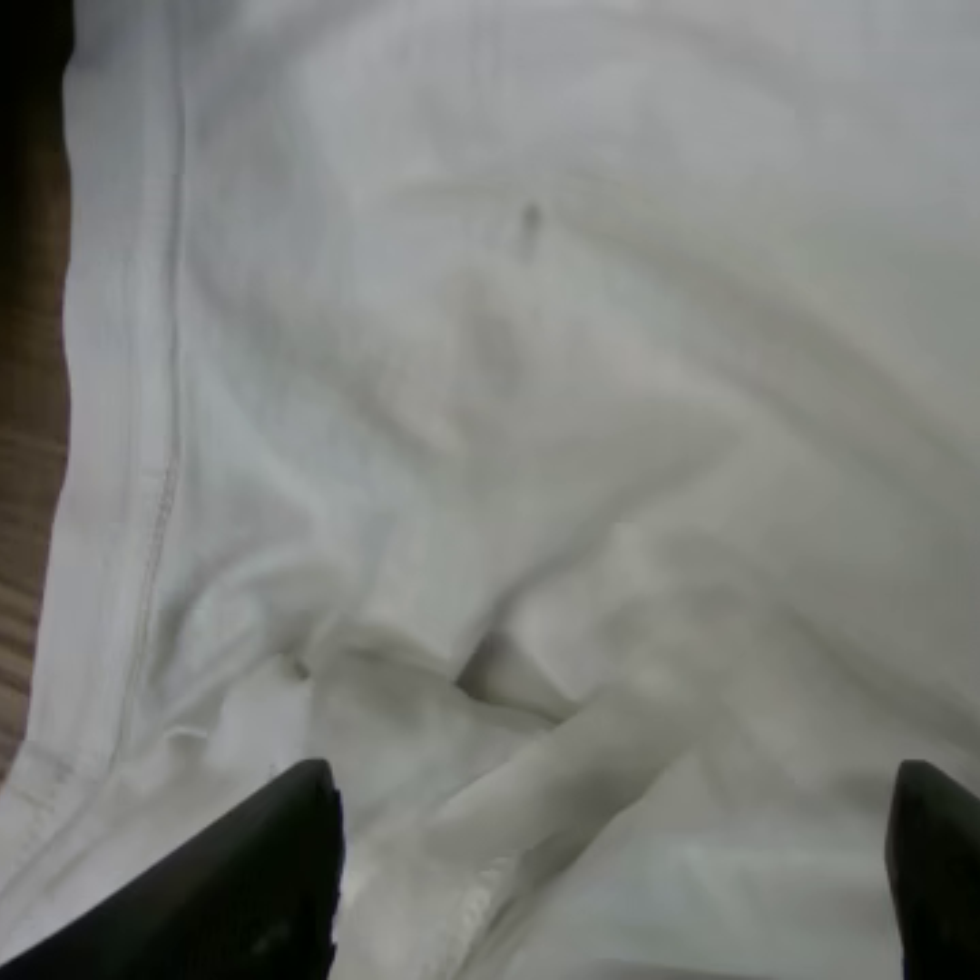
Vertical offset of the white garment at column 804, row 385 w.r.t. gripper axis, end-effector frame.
Up: 1.8cm.
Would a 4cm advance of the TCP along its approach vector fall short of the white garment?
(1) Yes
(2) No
1
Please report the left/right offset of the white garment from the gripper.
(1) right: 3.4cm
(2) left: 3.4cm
1
